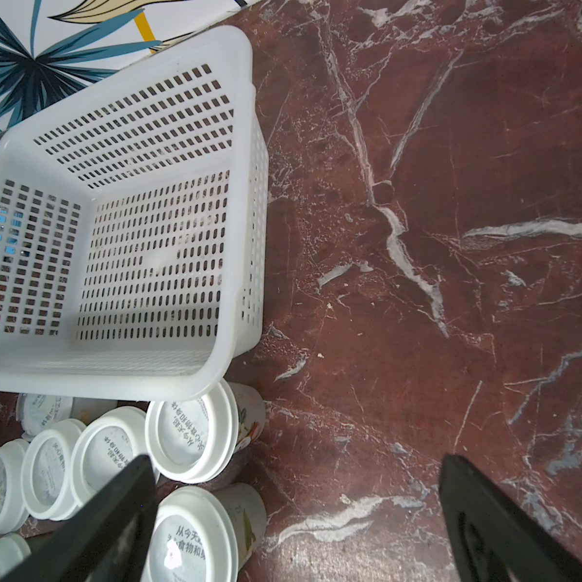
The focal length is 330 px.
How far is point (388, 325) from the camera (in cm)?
26.1
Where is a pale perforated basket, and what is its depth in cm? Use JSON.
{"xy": [79, 375], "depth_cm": 24.3}
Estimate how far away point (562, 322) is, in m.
0.216
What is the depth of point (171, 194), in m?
0.386
